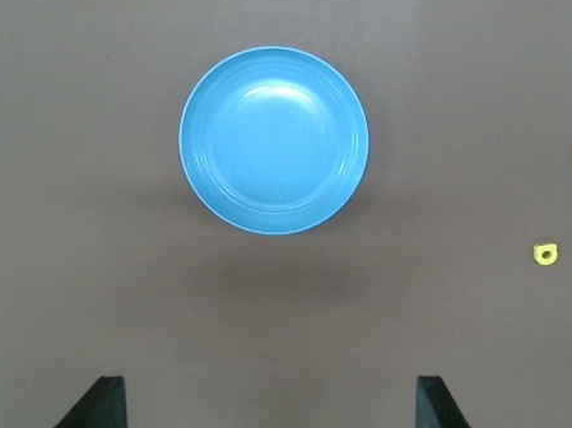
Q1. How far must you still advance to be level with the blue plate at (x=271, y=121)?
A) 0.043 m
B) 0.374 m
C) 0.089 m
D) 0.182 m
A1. B

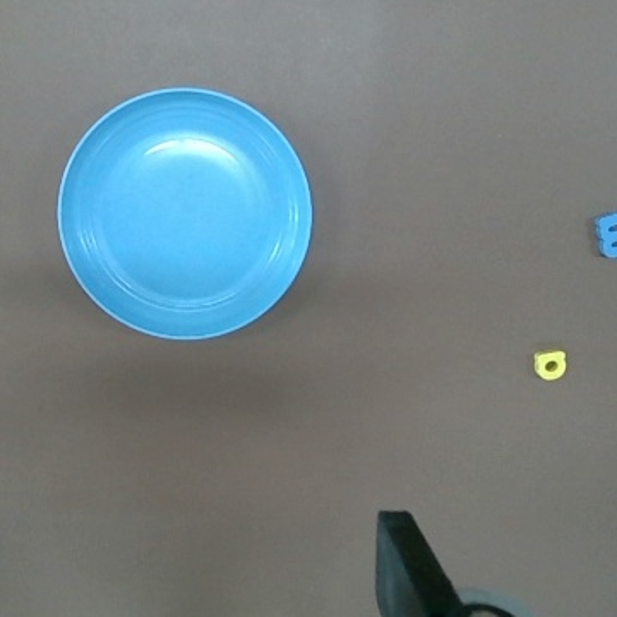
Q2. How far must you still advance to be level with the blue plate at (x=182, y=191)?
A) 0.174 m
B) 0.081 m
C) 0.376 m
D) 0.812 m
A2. C

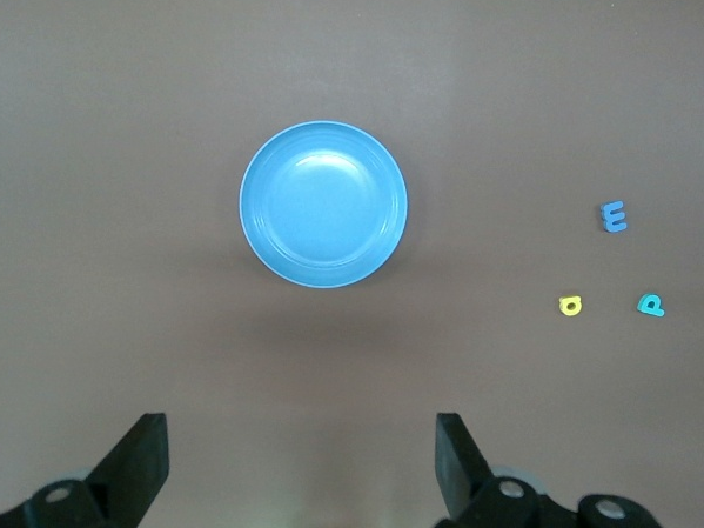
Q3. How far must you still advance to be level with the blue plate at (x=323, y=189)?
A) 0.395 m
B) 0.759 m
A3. A

